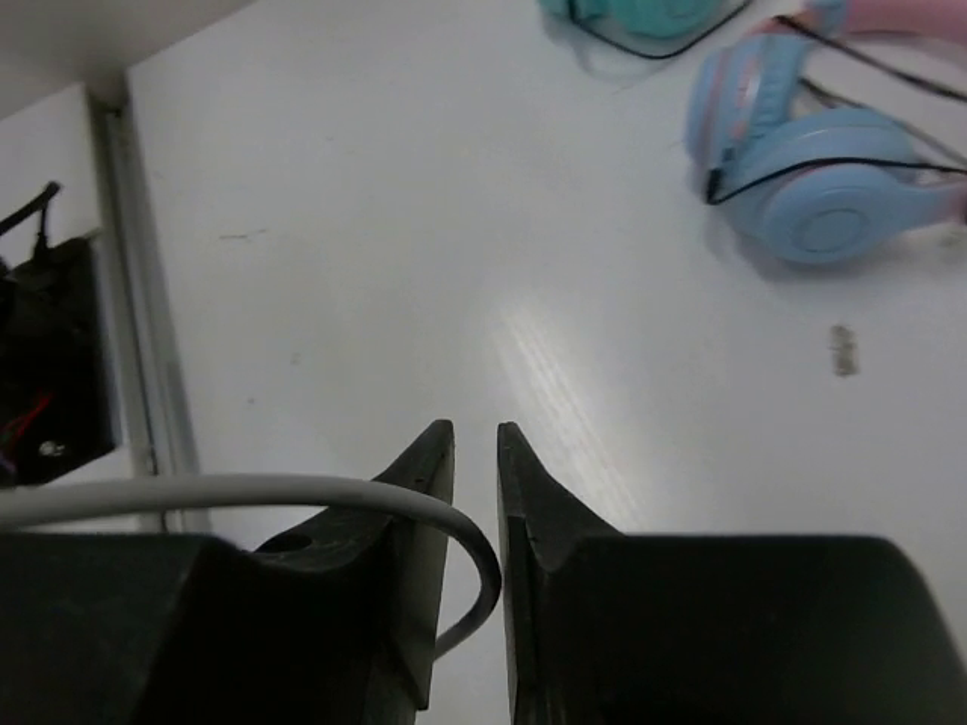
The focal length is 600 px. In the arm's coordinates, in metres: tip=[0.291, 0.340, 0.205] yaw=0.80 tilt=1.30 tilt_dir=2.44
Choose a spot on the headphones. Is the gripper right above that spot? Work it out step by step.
Headphones: at (821, 185)
Spot straight below the gripper: (569, 535)
Gap right in the image ≈ 0.139 m
Gap up in the image ≈ 0.153 m
Image right, in the arm's axes = (cos(yaw), sin(yaw)) = (cos(0.80), sin(0.80)) = (0.697, 0.717)
Image up, in the arm's axes = (-sin(yaw), cos(yaw)) = (-0.717, 0.697)
Move = gap right × image right + gap up × image up = 0.139 × (0.697, 0.717) + 0.153 × (-0.717, 0.697) = (-0.013, 0.206) m
Target = tip + move = (0.291, 0.340) + (-0.013, 0.206) = (0.278, 0.546) m
Length of the move = √((-0.013)² + 0.206²) = 0.206 m
Lined up (within 0.02 m)? 0.206 ≥ 0.02, so no
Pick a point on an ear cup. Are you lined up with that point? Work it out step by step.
Ear cup: at (744, 89)
Spot straight below the gripper: (569, 535)
Gap right in the image ≈ 0.112 m
Gap up in the image ≈ 0.219 m
Image right, in the arm's axes = (cos(yaw), sin(yaw)) = (cos(0.80), sin(0.80)) = (0.697, 0.717)
Image up, in the arm's axes = (-sin(yaw), cos(yaw)) = (-0.717, 0.697)
Move = gap right × image right + gap up × image up = 0.112 × (0.697, 0.717) + 0.219 × (-0.717, 0.697) = (-0.079, 0.233) m
Target = tip + move = (0.291, 0.340) + (-0.079, 0.233) = (0.212, 0.573) m
Length of the move = √((-0.079)² + 0.233²) = 0.246 m
Lined up (within 0.02 m)? 0.246 ≥ 0.02, so no
